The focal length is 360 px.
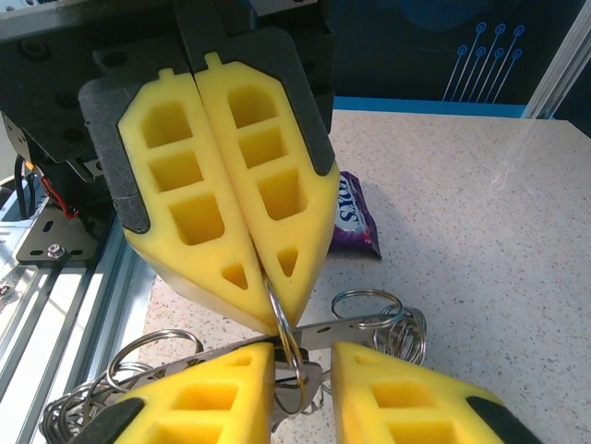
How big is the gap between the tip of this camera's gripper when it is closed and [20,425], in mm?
261

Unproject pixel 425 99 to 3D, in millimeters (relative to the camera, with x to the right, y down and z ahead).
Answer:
(254, -250, 713)

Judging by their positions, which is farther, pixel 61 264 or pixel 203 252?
pixel 61 264

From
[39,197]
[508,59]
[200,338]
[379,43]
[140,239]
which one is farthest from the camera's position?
[508,59]

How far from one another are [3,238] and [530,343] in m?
0.513

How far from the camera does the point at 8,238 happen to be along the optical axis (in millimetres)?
354

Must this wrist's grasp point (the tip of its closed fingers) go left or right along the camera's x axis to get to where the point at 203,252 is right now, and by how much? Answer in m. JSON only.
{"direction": "left", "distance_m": 0.022}

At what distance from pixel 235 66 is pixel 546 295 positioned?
0.408 m

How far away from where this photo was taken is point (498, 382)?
29.8 centimetres

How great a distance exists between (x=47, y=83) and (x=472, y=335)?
1.159ft

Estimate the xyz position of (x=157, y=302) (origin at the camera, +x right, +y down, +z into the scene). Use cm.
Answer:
(-12.4, 6.8, 32.0)

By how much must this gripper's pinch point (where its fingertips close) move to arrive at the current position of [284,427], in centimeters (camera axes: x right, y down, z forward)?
(-1.0, 11.0, 16.5)

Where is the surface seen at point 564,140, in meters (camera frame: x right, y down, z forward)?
(0.471, -0.150, 0.629)

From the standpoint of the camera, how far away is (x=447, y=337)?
32.4cm

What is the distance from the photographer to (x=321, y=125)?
9.1 cm

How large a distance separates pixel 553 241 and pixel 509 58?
1.374 feet

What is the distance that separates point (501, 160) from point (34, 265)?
0.621 m

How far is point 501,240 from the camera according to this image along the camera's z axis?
0.425 m

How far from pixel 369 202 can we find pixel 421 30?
371mm

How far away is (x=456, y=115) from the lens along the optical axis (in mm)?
657

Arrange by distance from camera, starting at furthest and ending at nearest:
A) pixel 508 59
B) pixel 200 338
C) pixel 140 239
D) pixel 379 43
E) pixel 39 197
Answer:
pixel 508 59, pixel 379 43, pixel 39 197, pixel 200 338, pixel 140 239

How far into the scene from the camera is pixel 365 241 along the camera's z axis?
37.3 centimetres

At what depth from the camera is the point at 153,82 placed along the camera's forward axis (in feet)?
0.285

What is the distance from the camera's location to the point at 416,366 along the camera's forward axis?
7.5 cm

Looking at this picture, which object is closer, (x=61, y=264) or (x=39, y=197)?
(x=61, y=264)

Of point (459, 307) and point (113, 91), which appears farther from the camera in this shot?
point (459, 307)

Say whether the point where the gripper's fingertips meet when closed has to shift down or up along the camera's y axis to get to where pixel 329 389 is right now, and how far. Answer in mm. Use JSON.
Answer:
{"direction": "down", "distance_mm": 89}
